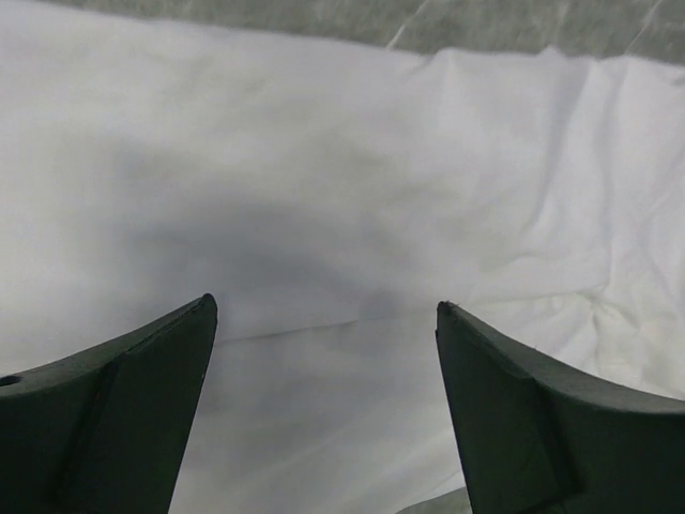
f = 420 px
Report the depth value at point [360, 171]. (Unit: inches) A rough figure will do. Roughly 7 inches.
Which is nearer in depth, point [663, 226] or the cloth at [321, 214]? The cloth at [321, 214].
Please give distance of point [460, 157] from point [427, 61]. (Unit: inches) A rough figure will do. Roughly 2 inches.
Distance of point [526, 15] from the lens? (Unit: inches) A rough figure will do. Roughly 8 inches.
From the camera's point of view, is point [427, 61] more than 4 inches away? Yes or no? Yes.
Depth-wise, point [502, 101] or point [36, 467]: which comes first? Point [36, 467].
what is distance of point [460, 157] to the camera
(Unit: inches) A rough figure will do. Roughly 8 inches.
